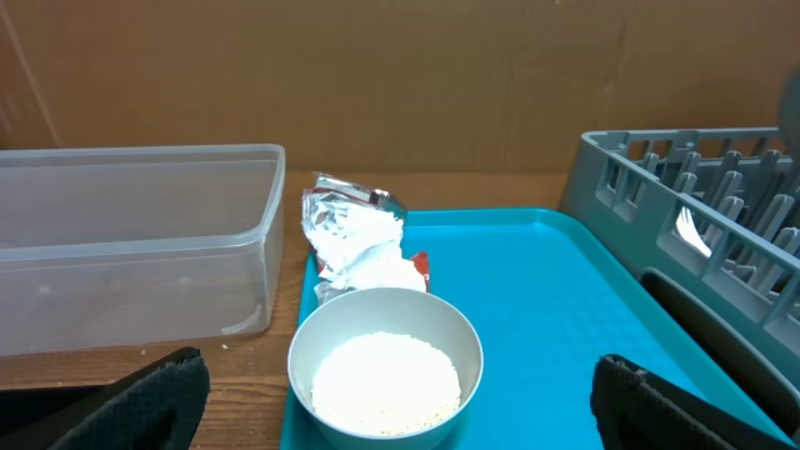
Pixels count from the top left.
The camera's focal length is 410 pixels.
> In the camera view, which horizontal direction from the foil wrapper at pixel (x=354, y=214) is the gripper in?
right
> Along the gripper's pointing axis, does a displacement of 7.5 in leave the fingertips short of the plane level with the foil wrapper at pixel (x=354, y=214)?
yes
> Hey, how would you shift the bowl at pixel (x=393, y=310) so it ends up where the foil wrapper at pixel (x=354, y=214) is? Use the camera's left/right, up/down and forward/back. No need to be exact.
left 2 in, up 3 in and forward 3 in
